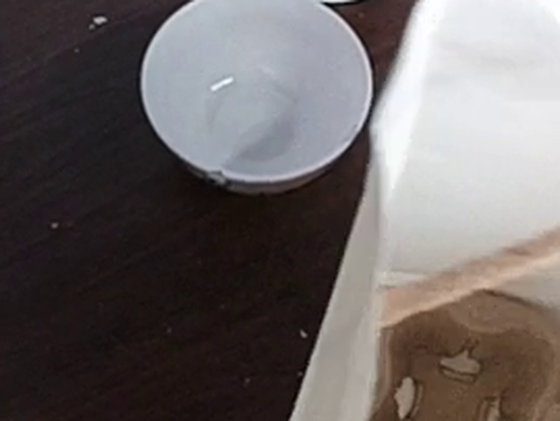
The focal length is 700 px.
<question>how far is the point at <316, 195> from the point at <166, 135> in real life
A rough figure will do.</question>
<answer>0.10 m</answer>
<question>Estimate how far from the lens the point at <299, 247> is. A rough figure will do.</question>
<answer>0.39 m</answer>
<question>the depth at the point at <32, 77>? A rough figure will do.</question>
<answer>0.42 m</answer>
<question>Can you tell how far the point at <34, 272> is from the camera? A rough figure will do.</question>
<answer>0.37 m</answer>
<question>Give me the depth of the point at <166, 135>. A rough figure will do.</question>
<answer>0.34 m</answer>
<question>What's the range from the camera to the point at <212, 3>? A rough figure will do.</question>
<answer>0.37 m</answer>
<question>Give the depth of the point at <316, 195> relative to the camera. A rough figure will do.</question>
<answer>0.40 m</answer>
